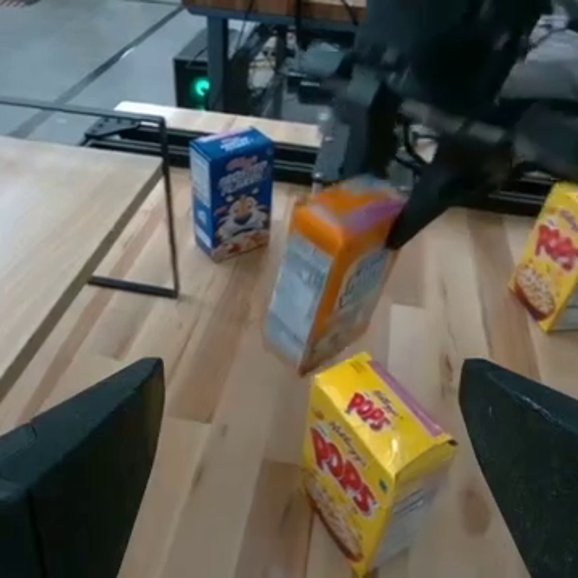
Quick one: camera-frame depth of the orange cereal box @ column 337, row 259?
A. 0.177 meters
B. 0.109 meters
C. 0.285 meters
C
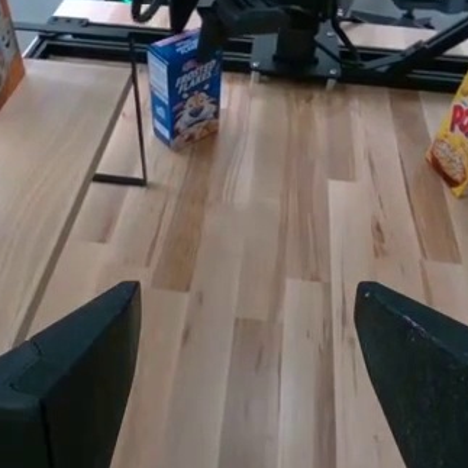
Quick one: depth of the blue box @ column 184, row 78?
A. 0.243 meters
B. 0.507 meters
B
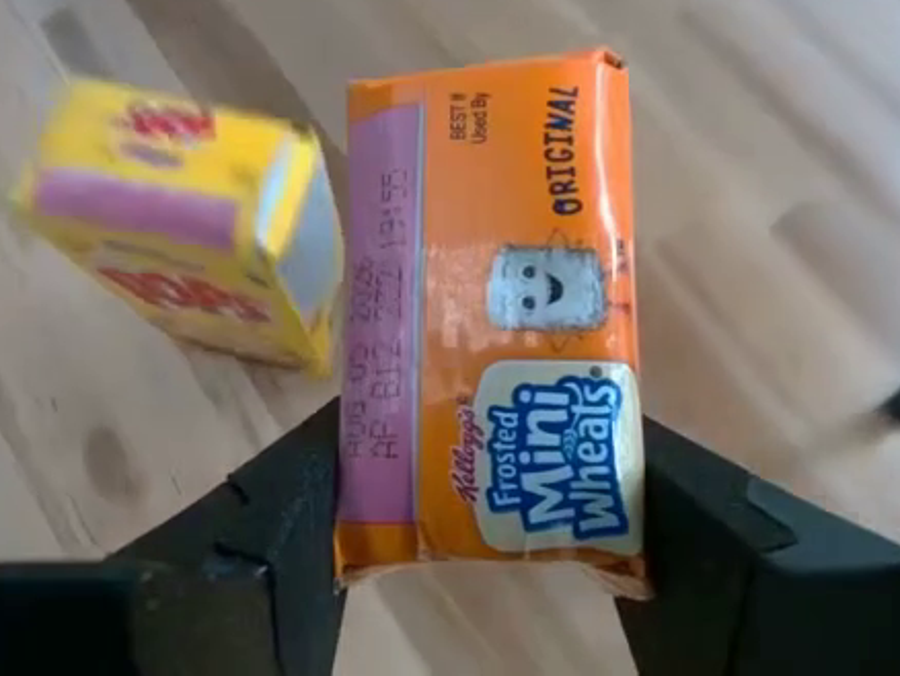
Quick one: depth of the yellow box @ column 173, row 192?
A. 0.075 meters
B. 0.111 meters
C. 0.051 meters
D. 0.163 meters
D
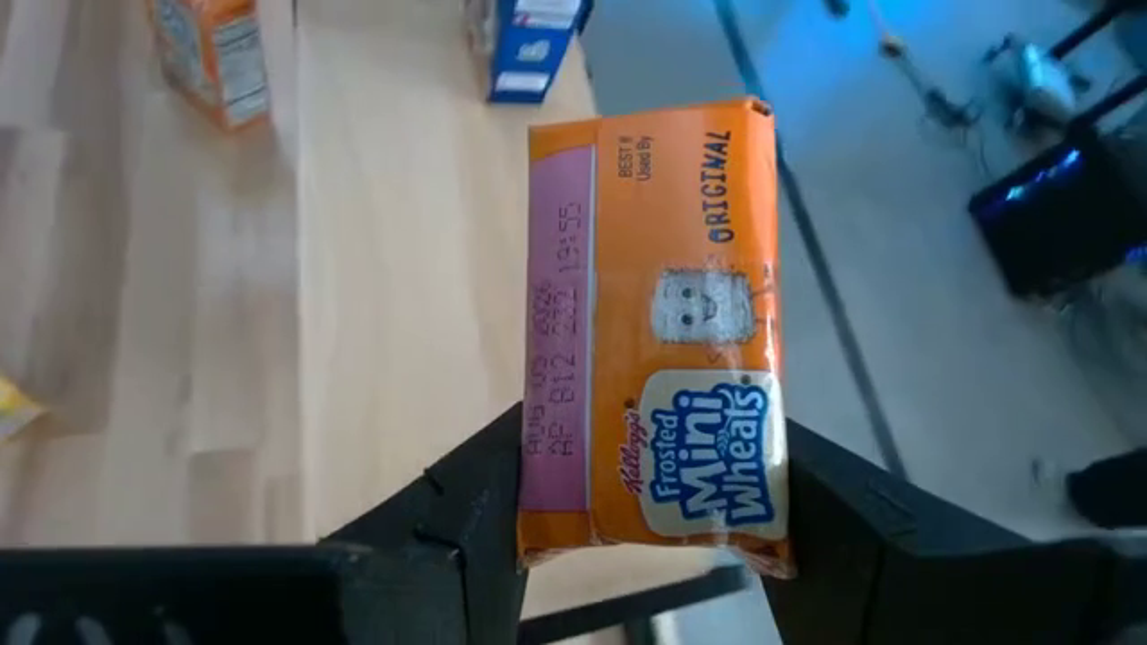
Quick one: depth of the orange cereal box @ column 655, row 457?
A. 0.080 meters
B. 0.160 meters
A
